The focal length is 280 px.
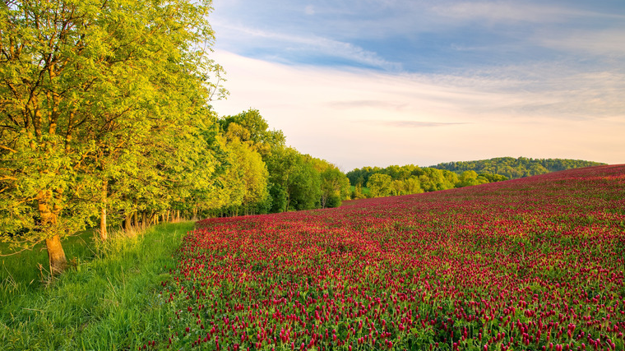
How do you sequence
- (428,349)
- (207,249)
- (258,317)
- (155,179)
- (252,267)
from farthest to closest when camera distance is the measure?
1. (155,179)
2. (207,249)
3. (252,267)
4. (258,317)
5. (428,349)

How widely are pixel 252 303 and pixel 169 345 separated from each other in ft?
4.00

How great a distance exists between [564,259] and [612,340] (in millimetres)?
3420

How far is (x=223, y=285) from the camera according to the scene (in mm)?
5591

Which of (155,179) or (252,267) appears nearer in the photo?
(252,267)

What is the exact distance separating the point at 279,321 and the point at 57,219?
900 centimetres

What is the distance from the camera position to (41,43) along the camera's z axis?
7417 millimetres

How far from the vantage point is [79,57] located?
731 cm

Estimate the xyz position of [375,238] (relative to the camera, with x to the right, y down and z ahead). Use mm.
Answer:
(1905, 1920, 8537)

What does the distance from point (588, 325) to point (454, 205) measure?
11478 mm

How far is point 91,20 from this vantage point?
8437 millimetres

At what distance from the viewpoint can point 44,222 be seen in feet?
28.1

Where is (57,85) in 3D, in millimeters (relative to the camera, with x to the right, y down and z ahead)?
(-6925, -2458, 7786)

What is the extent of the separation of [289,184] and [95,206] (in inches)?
1696

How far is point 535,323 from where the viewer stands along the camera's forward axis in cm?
336

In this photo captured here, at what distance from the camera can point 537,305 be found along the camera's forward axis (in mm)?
3861

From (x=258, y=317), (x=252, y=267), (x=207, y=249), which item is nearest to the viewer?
(x=258, y=317)

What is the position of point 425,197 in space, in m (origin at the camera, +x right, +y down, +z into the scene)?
(9.04, 1.79, 22.52)

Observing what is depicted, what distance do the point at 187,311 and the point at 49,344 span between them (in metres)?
1.87

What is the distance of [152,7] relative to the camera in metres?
10.4

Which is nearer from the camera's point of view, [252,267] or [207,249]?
[252,267]

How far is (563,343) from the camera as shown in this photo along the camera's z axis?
314 cm
